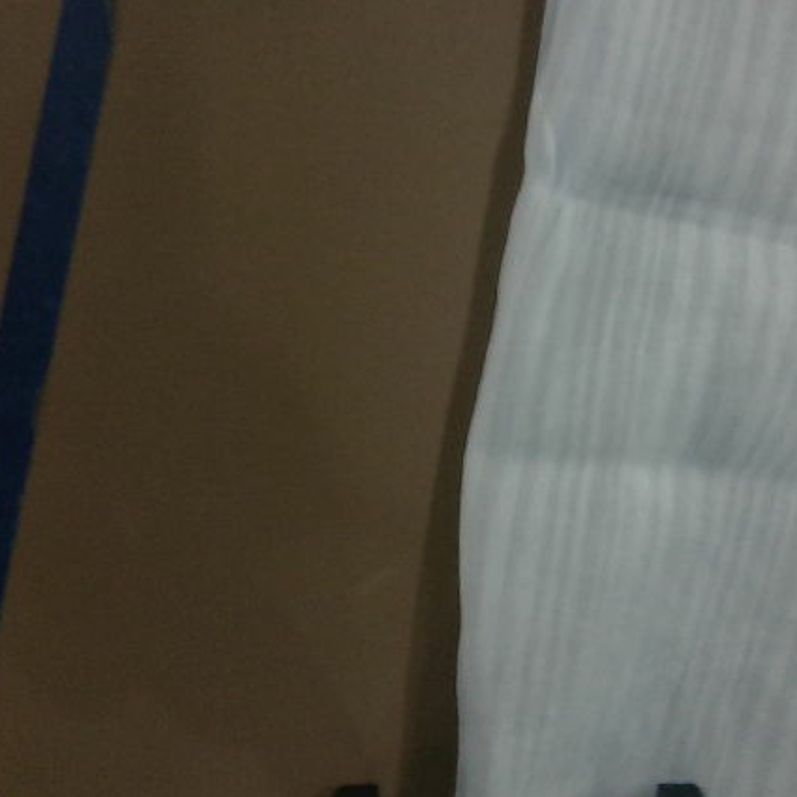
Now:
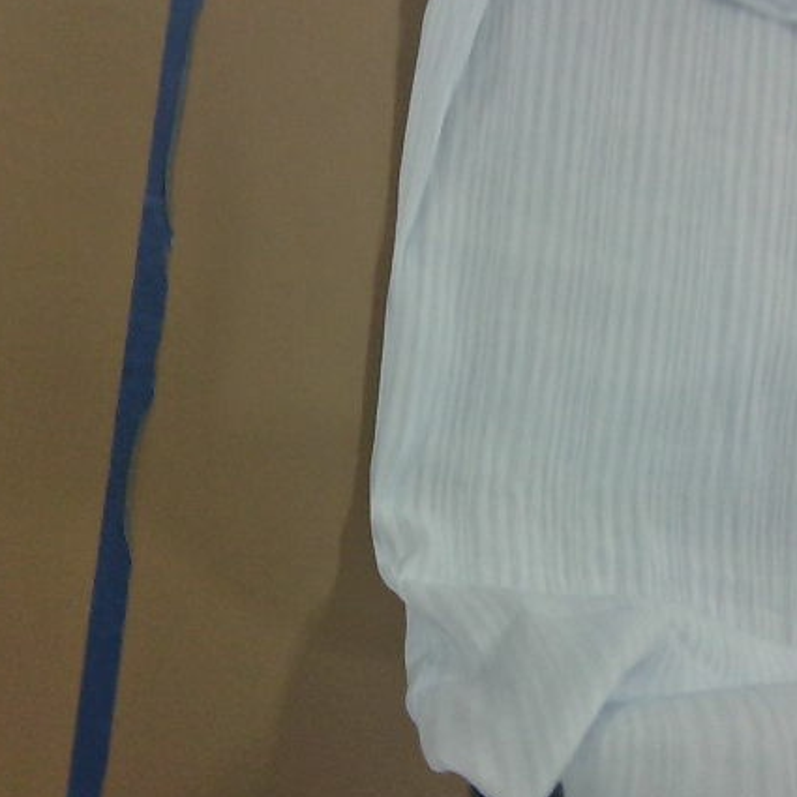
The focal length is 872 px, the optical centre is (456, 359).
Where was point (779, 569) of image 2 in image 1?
out of view
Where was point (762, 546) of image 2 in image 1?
out of view
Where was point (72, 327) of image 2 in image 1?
out of view
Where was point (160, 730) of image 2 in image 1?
[143, 339]
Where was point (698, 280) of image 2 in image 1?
out of view
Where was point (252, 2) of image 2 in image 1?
out of view
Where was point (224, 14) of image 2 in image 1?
out of view
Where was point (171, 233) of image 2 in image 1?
out of view
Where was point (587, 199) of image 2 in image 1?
out of view
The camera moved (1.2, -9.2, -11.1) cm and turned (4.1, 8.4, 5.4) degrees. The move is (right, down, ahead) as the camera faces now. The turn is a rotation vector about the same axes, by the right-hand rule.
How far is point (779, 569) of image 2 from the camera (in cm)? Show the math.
In image 1: out of view, so can't triangulate
Estimated depth ≈ 27.5 cm
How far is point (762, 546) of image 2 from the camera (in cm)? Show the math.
In image 1: out of view, so can't triangulate
Estimated depth ≈ 27.4 cm
